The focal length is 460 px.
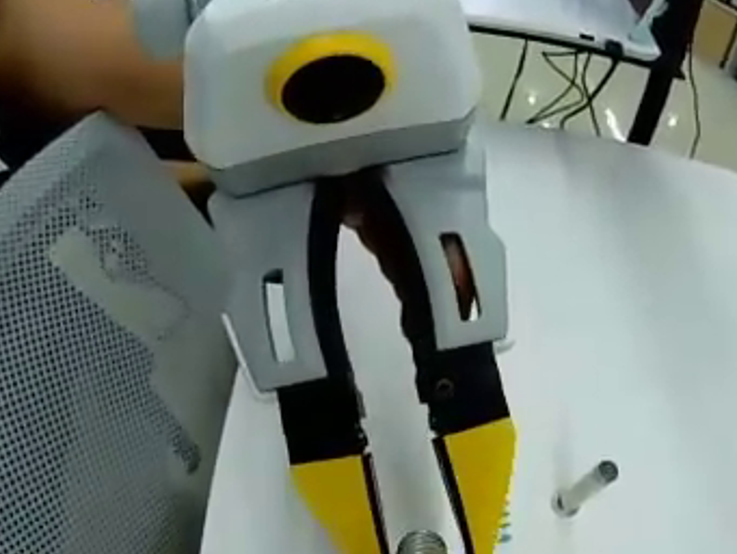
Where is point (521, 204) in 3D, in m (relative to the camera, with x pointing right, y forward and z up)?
(0.135, 0.395, 0.069)

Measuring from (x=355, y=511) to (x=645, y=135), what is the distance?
667mm

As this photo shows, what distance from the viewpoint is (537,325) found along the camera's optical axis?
301 mm

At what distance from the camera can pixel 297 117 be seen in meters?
0.097

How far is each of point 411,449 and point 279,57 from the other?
21.7 cm

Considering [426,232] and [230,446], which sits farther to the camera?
[230,446]

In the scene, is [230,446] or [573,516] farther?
[230,446]

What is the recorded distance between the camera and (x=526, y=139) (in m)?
0.479

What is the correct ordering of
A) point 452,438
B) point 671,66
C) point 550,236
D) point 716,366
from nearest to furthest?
point 452,438 < point 716,366 < point 550,236 < point 671,66

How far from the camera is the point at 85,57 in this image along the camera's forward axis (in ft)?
0.678

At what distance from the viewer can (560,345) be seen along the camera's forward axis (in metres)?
0.289

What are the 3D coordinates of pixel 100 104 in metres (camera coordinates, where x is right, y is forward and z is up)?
(-0.155, 0.222, 0.107)

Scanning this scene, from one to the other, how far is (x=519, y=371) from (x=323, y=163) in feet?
0.680

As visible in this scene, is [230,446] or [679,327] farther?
[679,327]

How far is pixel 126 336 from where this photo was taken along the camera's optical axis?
239 millimetres

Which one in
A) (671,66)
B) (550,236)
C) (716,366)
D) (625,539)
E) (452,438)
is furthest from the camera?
(671,66)

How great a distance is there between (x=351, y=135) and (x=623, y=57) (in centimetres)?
36.0

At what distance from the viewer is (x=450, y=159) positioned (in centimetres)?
13.4

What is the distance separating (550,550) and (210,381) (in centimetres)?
24.6

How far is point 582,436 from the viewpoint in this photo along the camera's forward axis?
243mm

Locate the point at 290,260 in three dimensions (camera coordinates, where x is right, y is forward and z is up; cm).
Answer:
(-2.2, 13.0, 0.5)

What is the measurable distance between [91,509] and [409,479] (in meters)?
0.176

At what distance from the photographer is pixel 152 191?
0.852ft
